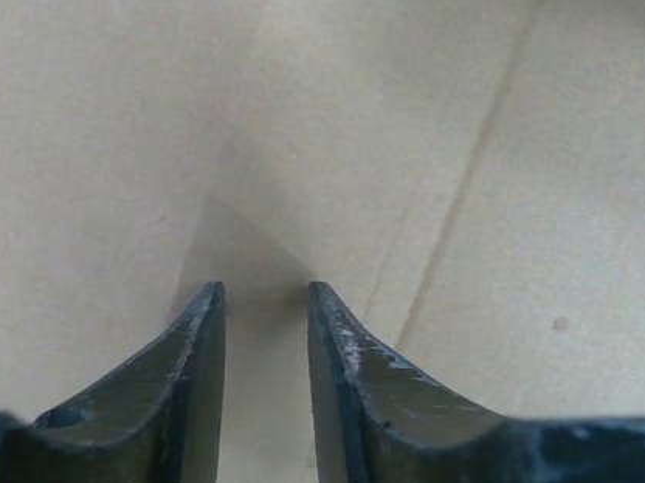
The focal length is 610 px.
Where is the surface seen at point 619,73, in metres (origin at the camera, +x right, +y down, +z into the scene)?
(0.068, -0.039, 0.143)

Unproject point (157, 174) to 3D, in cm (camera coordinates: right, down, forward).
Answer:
(-4.5, -1.8, 16.0)

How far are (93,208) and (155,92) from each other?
0.122 feet

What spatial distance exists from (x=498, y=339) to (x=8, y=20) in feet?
0.513

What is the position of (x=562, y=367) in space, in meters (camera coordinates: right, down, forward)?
(0.059, 0.031, 0.156)

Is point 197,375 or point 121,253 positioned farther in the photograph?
point 121,253

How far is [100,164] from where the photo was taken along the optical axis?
0.531 feet

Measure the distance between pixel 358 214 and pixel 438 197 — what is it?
0.020m

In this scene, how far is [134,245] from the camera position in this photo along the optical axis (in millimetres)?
165

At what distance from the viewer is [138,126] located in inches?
6.26

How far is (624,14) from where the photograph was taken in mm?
141

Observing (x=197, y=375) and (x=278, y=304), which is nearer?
(x=197, y=375)

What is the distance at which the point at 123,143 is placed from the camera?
6.30 inches

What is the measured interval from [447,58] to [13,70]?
11.7 cm

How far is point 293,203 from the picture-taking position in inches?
6.19

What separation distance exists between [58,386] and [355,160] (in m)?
0.110

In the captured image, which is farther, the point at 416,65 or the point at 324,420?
the point at 416,65

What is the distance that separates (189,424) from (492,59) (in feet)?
0.357

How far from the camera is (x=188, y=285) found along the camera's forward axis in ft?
0.540

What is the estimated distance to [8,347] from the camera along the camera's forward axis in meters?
0.175

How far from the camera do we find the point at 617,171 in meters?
0.147
